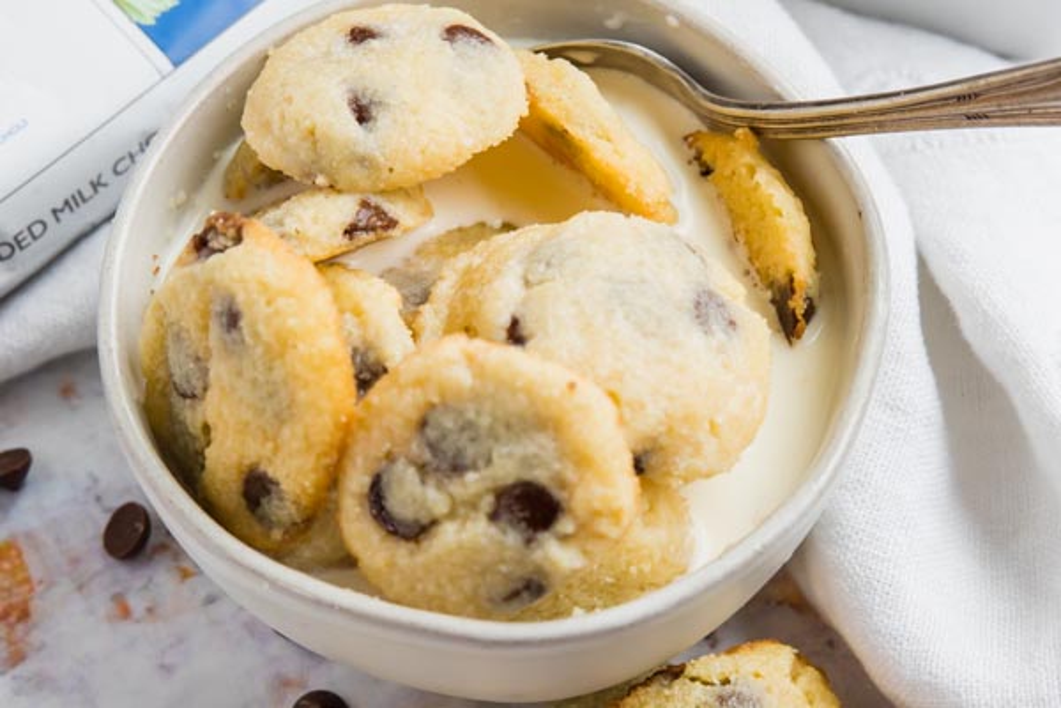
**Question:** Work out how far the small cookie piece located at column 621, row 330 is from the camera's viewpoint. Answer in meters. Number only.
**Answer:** 0.315

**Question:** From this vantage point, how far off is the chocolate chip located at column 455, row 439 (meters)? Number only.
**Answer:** 0.306

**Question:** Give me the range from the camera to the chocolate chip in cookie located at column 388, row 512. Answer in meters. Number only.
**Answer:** 0.308

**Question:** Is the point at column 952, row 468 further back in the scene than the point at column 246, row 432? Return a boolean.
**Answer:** true

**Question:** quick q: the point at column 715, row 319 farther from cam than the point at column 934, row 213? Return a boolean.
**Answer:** false

